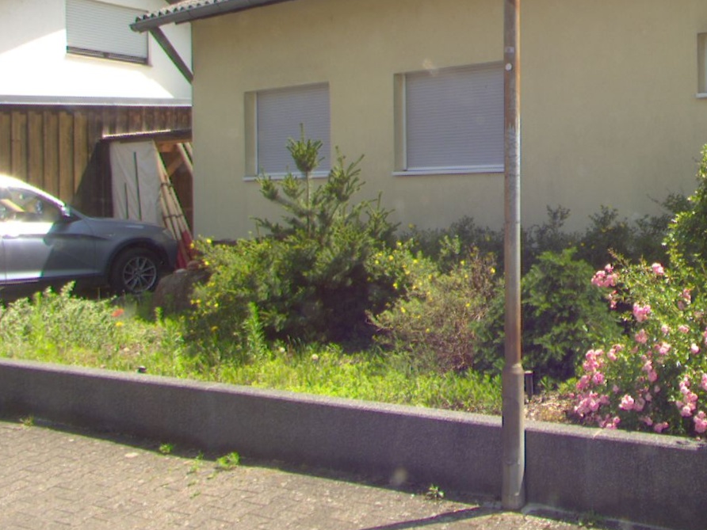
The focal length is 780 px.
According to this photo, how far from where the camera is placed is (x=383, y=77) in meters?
9.79

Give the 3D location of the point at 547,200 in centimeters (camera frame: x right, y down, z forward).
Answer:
(212, -66, 833)

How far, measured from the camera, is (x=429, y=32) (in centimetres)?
928

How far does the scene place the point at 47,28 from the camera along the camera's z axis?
17412 millimetres

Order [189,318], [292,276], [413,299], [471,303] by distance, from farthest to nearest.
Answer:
[189,318] > [292,276] > [413,299] > [471,303]

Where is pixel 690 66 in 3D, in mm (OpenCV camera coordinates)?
(3283, -1856, 7063)

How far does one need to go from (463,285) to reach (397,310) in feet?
3.42

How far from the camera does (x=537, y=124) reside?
8332 mm

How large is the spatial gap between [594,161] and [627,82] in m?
0.87

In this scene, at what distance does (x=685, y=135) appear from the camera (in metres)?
7.19

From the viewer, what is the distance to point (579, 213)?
805cm

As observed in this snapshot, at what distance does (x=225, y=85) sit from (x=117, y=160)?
3.63 m

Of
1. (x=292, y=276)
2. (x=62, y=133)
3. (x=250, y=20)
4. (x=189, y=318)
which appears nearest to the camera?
(x=292, y=276)

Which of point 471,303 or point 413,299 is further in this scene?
point 413,299

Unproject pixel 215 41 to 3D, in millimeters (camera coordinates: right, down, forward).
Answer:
(-2006, -3207, 12013)

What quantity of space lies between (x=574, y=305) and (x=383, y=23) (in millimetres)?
5785

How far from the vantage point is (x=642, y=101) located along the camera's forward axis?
294 inches

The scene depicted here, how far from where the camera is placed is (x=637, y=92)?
7.49 metres

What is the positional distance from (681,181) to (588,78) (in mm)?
1481

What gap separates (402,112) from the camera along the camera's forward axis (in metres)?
9.81

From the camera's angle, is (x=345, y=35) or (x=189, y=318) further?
(x=345, y=35)

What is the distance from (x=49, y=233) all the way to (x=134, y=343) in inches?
147

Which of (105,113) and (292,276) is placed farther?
(105,113)
